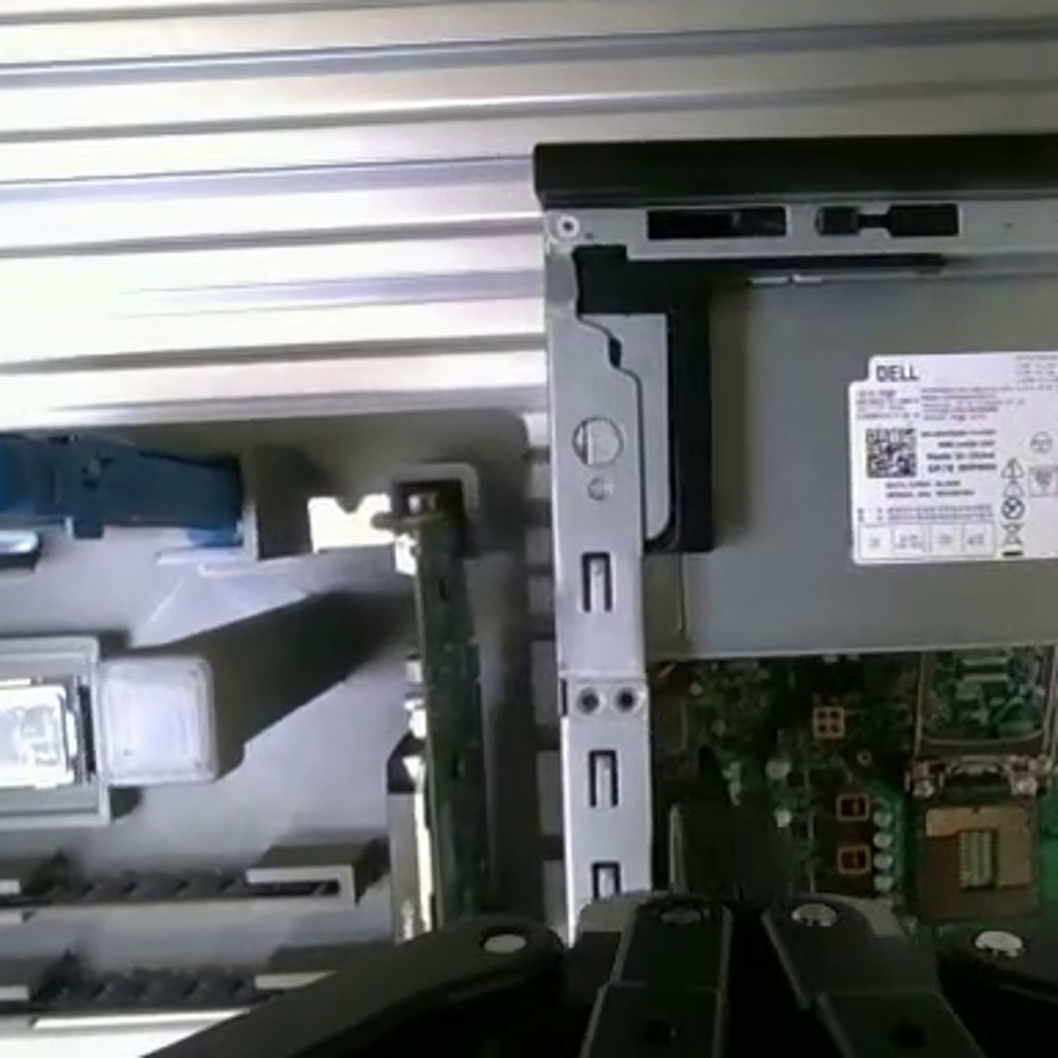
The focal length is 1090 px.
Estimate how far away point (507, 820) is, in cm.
37.9
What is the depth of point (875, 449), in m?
0.22
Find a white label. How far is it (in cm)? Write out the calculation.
Pixel: (990, 454)
Endpoints: (1033, 351), (1040, 555)
Span in pixels = √((1040 − 1033)² + (555 − 351)²) = 204 px
Physical span ≈ 4.2 cm
Depth = focal length × physical span / span in pixels = 1090 × 4.2 / 204 = 22.4 cm
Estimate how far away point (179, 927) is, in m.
0.37
